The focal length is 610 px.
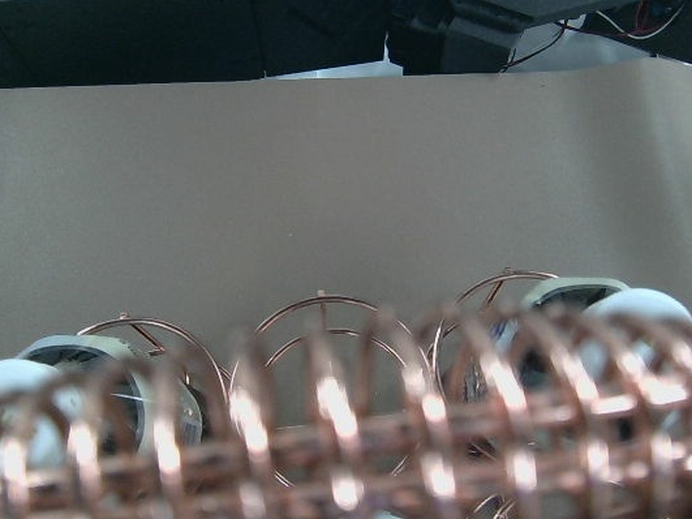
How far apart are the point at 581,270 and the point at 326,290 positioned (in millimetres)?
167

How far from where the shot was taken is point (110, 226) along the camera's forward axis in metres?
0.406

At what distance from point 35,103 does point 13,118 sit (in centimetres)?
1.9

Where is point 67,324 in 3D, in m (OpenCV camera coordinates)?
(-0.176, 0.041, 0.380)

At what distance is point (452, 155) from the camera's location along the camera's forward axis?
1.405ft

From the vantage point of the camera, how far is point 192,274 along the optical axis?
1.291 ft

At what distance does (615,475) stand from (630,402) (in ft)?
0.071

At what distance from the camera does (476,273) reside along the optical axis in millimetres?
396

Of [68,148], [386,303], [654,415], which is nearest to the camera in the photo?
[654,415]

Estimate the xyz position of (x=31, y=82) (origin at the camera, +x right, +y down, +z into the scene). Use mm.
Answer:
(-247, -139, 476)

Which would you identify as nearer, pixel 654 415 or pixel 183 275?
pixel 654 415

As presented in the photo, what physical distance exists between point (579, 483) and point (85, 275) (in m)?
0.326

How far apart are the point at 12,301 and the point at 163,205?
0.113 meters

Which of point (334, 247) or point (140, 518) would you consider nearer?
point (140, 518)

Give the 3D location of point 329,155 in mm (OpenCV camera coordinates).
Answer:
(-12, -73, 428)

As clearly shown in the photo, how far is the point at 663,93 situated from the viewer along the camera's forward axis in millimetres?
450

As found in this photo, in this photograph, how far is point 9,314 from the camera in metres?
0.382

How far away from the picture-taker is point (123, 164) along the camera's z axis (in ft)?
1.390

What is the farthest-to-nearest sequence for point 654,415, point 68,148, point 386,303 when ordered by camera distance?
point 68,148 → point 386,303 → point 654,415

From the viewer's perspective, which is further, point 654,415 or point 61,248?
point 61,248

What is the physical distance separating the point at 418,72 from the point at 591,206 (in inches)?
7.21

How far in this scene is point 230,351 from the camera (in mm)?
374

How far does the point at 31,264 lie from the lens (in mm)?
395
